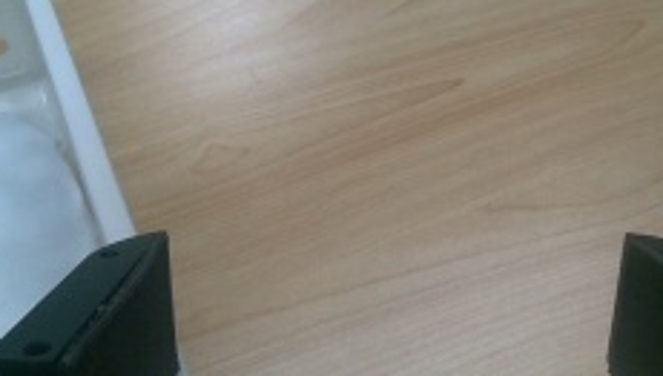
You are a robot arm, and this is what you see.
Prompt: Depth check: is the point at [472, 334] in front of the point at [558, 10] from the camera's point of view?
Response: Yes

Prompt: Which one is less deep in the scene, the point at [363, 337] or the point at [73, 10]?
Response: The point at [363, 337]

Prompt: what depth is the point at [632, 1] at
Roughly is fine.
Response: 0.29 m

